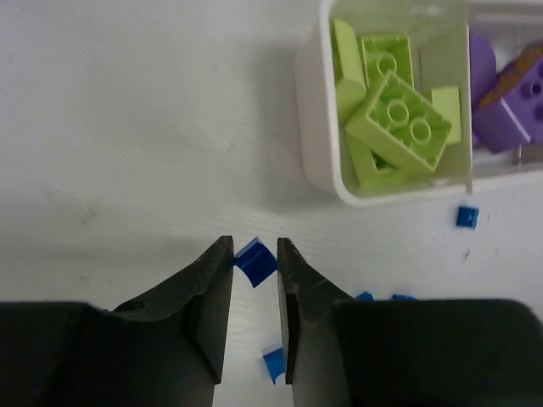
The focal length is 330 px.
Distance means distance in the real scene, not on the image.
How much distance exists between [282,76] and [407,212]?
4.91 inches

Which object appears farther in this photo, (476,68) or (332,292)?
(476,68)

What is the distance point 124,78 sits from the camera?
17.3 cm

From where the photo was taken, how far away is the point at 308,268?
10.5 centimetres

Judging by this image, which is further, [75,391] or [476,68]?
[476,68]

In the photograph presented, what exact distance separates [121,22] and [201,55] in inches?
1.67

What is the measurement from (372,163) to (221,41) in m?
0.108

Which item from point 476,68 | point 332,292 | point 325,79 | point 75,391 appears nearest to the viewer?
point 75,391

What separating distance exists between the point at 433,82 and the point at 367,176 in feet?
0.258

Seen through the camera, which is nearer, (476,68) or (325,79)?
(325,79)

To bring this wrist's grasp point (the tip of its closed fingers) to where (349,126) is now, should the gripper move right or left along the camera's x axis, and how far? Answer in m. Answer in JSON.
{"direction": "right", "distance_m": 0.046}

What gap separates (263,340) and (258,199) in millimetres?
89

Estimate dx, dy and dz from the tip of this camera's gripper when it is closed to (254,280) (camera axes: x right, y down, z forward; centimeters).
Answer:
(-0.3, 1.7, 0.5)

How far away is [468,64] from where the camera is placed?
0.596 feet

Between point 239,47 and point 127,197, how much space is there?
105 mm

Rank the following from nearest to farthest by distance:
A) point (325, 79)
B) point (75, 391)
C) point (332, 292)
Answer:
1. point (75, 391)
2. point (332, 292)
3. point (325, 79)

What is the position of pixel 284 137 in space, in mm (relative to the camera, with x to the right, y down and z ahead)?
(7, -43, 201)

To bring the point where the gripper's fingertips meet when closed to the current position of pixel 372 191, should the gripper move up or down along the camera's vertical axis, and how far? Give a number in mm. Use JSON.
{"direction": "up", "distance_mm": 25}

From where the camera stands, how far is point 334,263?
0.218 m

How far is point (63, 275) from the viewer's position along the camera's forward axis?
0.174 meters

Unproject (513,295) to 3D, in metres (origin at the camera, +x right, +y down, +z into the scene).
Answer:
(0.195, 0.071, 0.267)

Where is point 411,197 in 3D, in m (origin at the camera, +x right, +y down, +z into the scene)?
(0.066, -0.005, 0.159)

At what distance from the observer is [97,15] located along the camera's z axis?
16.7 cm

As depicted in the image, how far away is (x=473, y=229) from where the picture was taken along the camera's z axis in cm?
23.8

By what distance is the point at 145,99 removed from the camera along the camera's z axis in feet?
0.581

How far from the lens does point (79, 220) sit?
0.569 ft

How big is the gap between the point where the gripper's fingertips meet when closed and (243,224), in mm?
51
